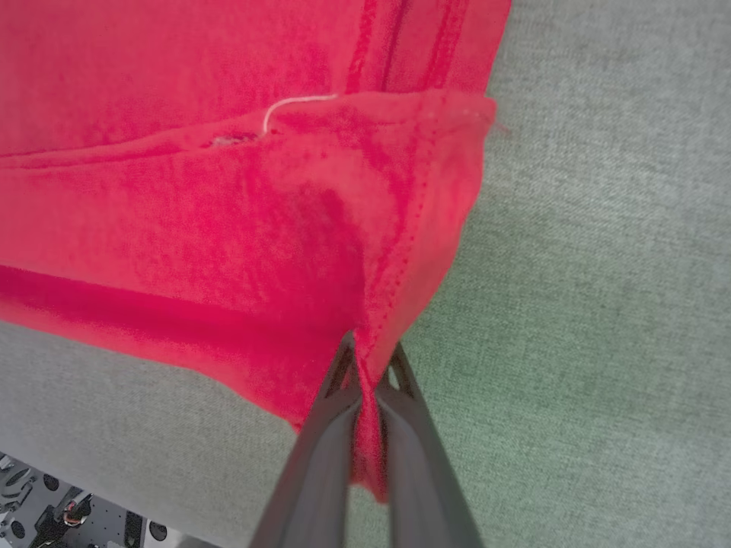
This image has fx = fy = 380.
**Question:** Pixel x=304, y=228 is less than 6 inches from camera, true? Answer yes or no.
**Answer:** yes

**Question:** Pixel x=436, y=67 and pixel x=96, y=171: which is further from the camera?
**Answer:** That's pixel x=96, y=171.

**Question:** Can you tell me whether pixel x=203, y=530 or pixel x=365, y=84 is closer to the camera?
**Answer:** Pixel x=365, y=84 is closest.

